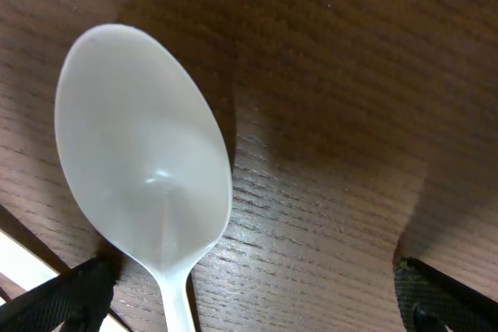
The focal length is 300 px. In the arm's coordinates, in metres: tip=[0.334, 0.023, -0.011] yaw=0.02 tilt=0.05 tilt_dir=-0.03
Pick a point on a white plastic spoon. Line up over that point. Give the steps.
White plastic spoon: at (144, 157)
Spot straight below the gripper: (247, 269)
Gap right in the picture: about -0.026 m
Gap up in the picture: about 0.042 m
Picture right, in the arm's axes = (cos(yaw), sin(yaw)) = (cos(0.02), sin(0.02)) = (1.000, 0.020)
Picture up, in the arm's axes = (-sin(yaw), cos(yaw)) = (-0.020, 1.000)
Move = gap right * picture right + gap up * picture up = -0.026 * (1.000, 0.020) + 0.042 * (-0.020, 1.000) = (-0.027, 0.041) m
Target = tip + move = (0.334, 0.023) + (-0.027, 0.041) = (0.307, 0.064) m
Length of the move = sqrt((-0.027)^2 + 0.041^2) = 0.049 m
Already lined up (within 0.02 m)? 0.049 >= 0.02, so no
